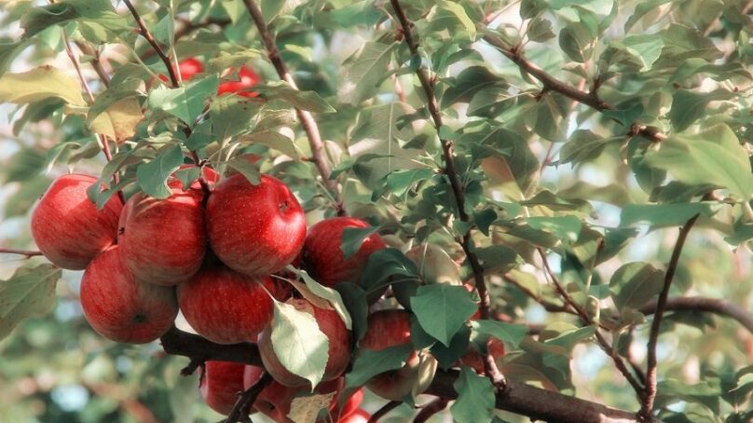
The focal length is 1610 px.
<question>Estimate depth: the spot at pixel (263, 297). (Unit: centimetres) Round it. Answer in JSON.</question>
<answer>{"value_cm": 115}</answer>
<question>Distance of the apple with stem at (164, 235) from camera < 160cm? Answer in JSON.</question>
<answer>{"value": true}</answer>
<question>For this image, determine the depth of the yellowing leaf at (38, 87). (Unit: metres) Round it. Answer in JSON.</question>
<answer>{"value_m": 1.19}</answer>
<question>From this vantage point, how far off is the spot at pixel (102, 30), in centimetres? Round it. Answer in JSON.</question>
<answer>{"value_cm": 113}</answer>
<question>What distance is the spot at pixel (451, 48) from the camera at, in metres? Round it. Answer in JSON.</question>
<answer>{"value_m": 1.17}</answer>
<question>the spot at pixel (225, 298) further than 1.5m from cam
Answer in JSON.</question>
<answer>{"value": false}</answer>
